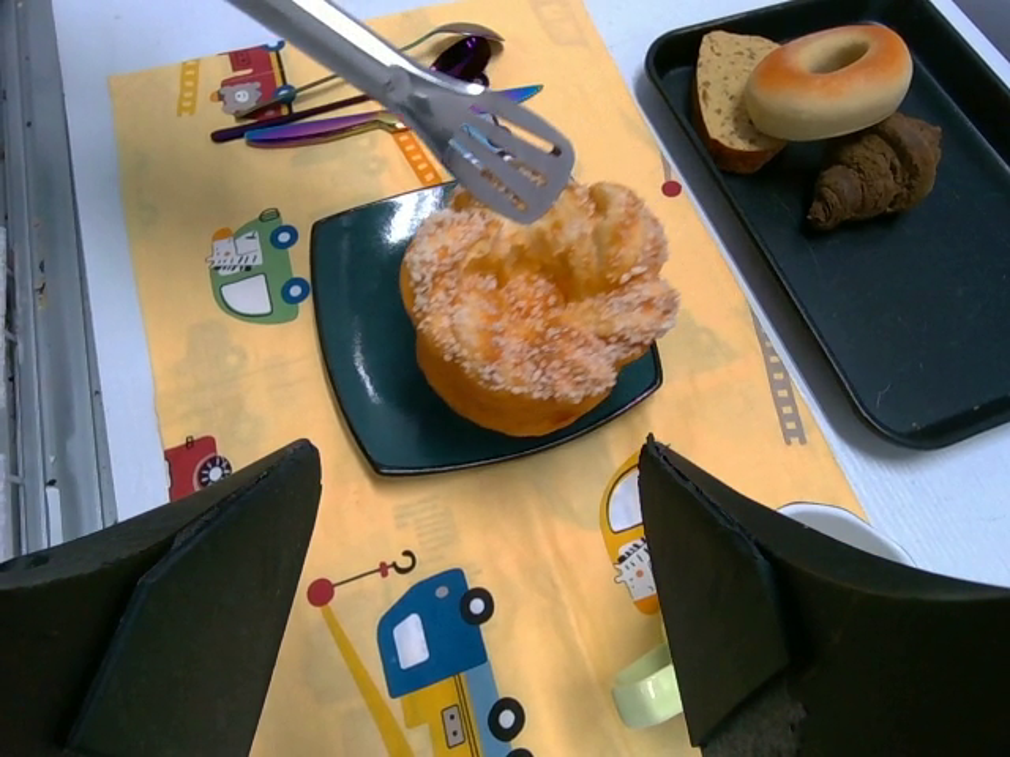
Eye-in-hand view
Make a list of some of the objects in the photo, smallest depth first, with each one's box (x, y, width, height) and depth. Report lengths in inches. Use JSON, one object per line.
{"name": "metal tongs", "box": [229, 0, 345, 224], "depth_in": 10.2}
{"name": "bagel", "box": [399, 181, 280, 256], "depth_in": 10.6}
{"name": "yellow placemat", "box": [110, 0, 753, 757], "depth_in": 12.5}
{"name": "dark green square plate", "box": [311, 183, 350, 292], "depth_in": 13.3}
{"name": "bagel", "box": [745, 24, 169, 118], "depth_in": 14.5}
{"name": "brown croissant", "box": [808, 114, 134, 116], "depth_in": 15.3}
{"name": "black tray", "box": [645, 0, 365, 448], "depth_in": 15.4}
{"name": "bread slice", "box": [694, 30, 92, 143], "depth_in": 17.4}
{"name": "metal spoon", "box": [210, 36, 282, 108], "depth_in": 17.5}
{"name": "metal spoon", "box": [237, 22, 266, 96], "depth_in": 18.0}

